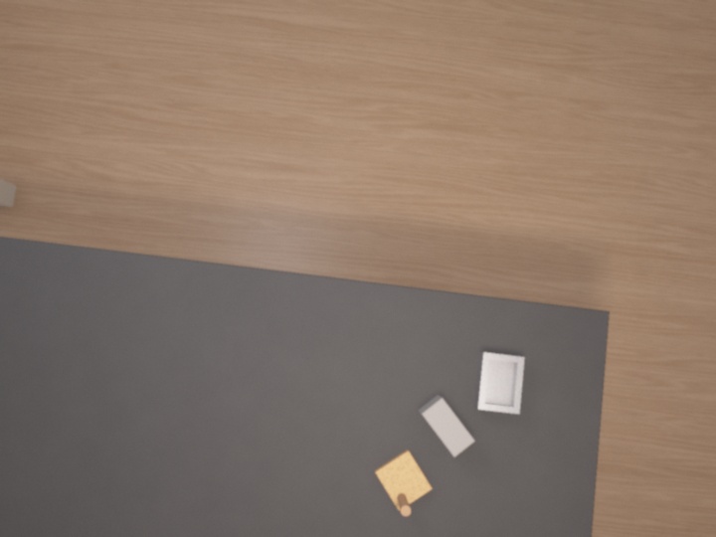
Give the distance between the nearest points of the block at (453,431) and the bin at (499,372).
approx. 3.1 cm

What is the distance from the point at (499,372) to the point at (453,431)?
approx. 11.2 cm

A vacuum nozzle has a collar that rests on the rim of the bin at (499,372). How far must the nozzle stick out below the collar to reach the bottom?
approx. 2.0 cm

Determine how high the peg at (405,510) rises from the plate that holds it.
approx. 6.5 cm

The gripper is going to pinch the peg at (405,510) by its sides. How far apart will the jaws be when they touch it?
approx. 1.3 cm

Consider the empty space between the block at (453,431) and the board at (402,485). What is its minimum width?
approx. 4.5 cm

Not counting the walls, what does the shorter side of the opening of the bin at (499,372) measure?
approx. 4.1 cm

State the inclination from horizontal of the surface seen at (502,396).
approx. 0 deg

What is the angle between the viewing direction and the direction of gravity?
approx. 6 deg

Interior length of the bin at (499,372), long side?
approx. 6.2 cm

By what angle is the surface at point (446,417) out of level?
approx. 0 deg

